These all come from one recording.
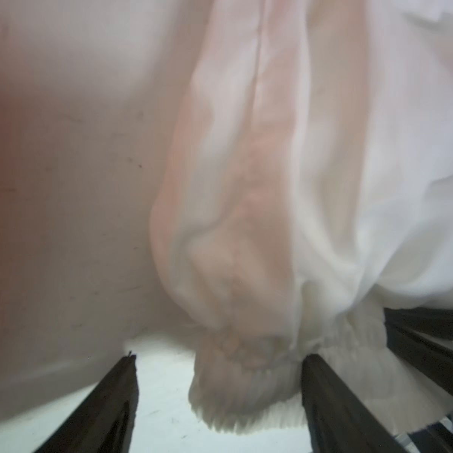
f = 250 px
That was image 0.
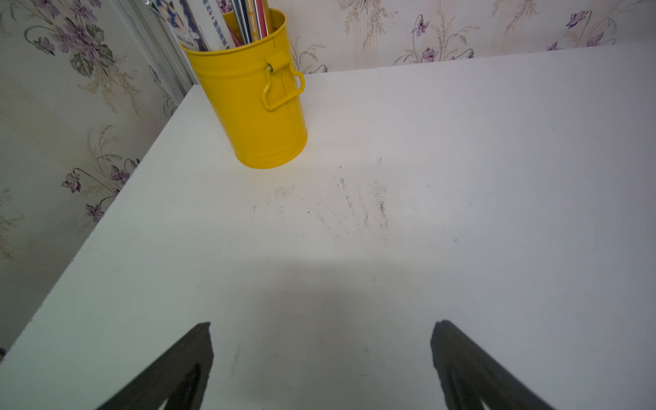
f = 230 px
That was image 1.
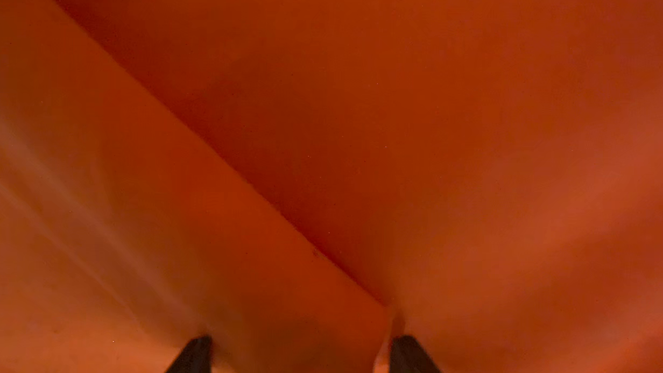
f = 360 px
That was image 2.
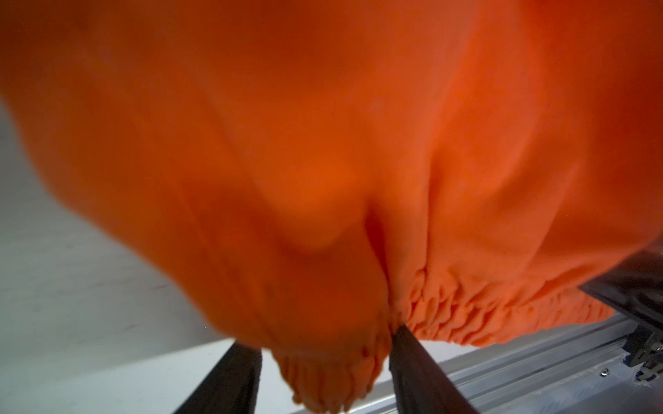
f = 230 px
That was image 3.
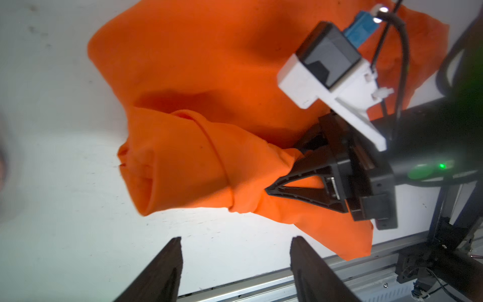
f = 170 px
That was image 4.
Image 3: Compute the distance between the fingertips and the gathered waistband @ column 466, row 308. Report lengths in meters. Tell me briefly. approx 0.064 meters
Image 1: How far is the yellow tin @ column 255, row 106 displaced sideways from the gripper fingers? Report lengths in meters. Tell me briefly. Maybe 0.064 meters to the left.
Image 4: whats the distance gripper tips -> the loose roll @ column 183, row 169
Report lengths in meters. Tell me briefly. The gap is 0.052 meters.
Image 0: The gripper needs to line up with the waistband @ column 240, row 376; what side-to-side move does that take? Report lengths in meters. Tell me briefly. Maybe 0.006 meters to the right.
